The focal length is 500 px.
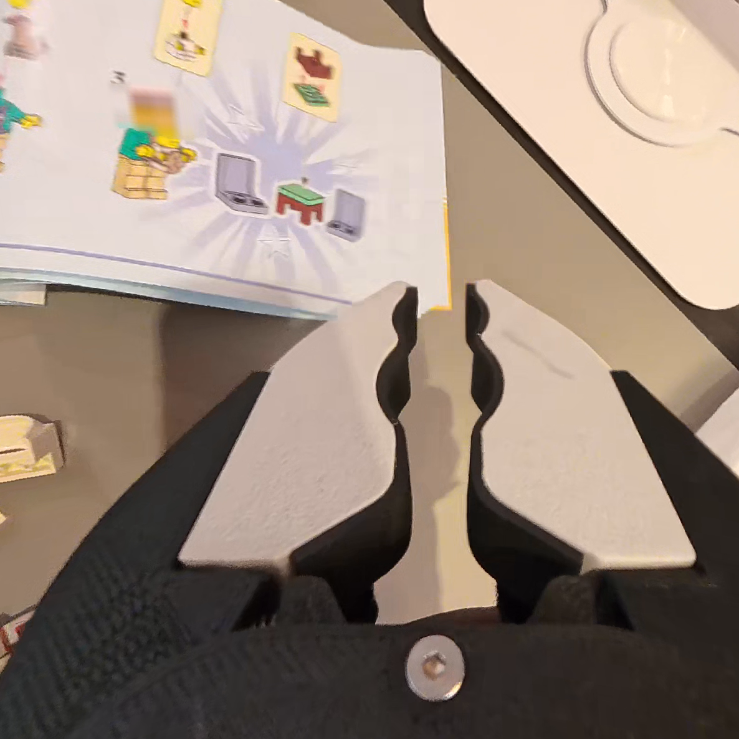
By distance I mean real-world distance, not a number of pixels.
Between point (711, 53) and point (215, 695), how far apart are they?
0.34 m

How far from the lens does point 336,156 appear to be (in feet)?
0.71

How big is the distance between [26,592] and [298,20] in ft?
0.80

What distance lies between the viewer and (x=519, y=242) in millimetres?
223

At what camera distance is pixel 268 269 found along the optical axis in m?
0.20

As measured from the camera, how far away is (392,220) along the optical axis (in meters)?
0.22

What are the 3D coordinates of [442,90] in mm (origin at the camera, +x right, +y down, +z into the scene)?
(37, -137, 229)

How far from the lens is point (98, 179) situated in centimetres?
17.5

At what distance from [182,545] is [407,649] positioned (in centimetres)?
3.4

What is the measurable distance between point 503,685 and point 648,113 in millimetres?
270

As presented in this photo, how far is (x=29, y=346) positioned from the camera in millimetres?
207

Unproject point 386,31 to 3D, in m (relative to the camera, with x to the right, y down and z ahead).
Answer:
(0.010, -0.166, 0.230)

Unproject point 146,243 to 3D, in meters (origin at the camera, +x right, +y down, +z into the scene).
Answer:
(-0.073, -0.044, 0.180)

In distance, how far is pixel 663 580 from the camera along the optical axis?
0.06m

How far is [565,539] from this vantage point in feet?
0.21

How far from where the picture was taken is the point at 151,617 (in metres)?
0.07
